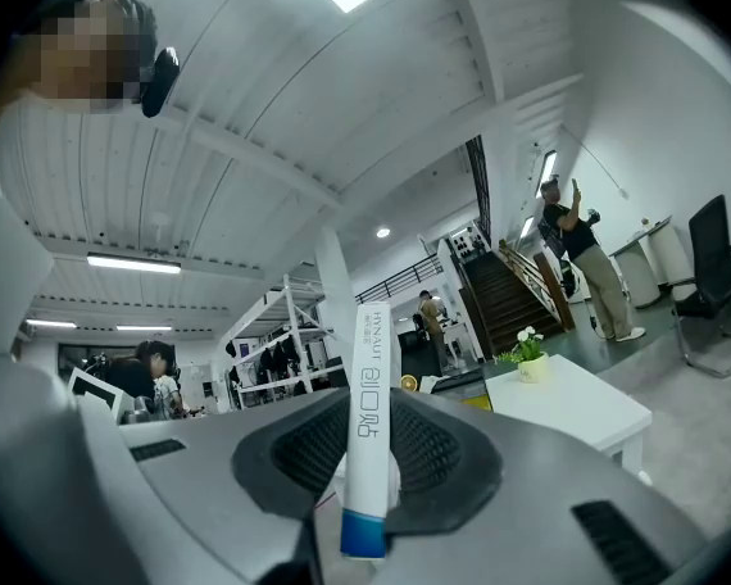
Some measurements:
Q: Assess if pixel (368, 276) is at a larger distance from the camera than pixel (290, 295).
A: yes
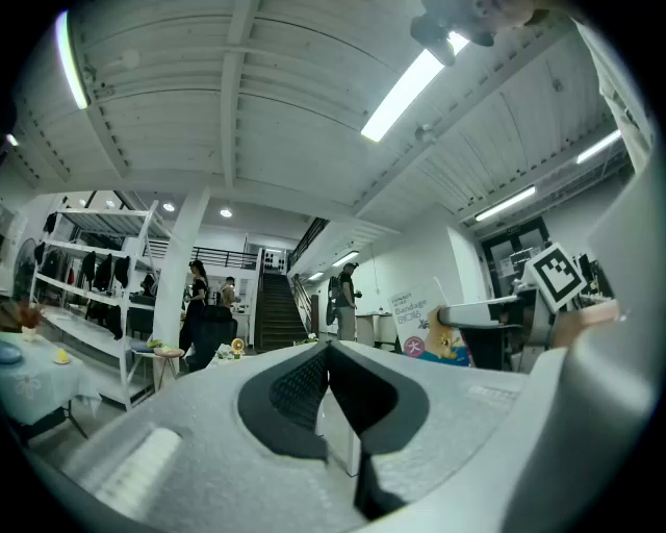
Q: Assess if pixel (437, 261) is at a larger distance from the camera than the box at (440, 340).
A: yes
